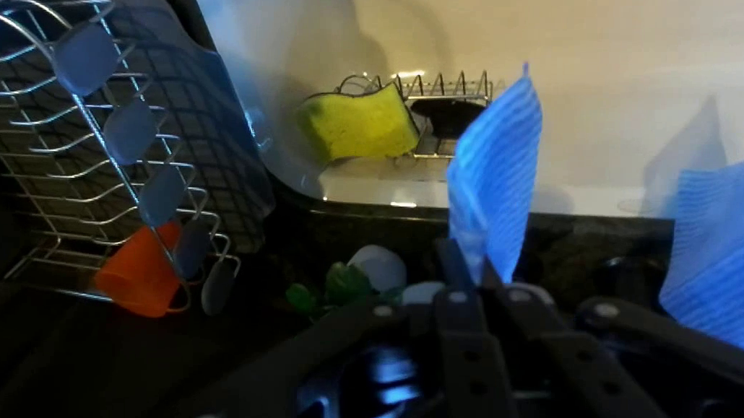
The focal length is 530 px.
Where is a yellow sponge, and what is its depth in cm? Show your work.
Position in the image: (352, 124)
Endpoints: (352, 96), (361, 156)
Size in the image = sqrt((361 - 352)^2 + (156 - 96)^2) = 61 px
Actual size: about 6.5 cm
Distance from the camera = focal length * actual size / size in the image = 530 * 6.5 / 61 = 56.5 cm
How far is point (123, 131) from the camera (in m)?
0.396
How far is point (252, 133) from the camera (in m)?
0.494
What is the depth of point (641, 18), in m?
0.535
